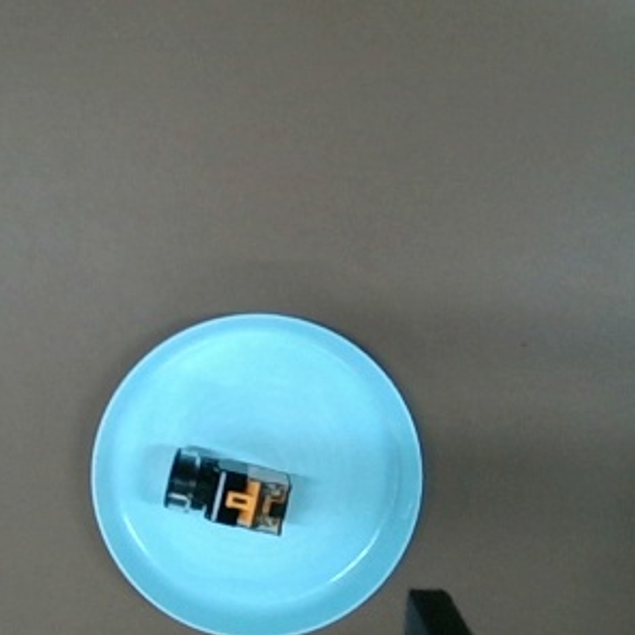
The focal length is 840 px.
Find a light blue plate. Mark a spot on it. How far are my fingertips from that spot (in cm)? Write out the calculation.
Where the fingertips would meet: at (158, 634), depth ≈ 16.4 cm
Light blue plate: at (263, 390), depth ≈ 48.2 cm
Ahead = object depth - fingertip depth = 48.2 - 16.4 = 31.8 cm
Right of the fingertips ≈ 4.1 cm
Down from the fingertips ≈ -2.1 cm
Straight-line distance = sqrt(ahead^2 + right^2 + down^2) = sqrt(31.8^2 + 4.1^2 + (-2.1)^2) = 32.1 cm
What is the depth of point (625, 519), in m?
0.487
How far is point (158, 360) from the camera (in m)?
0.476
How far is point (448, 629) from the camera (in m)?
0.132
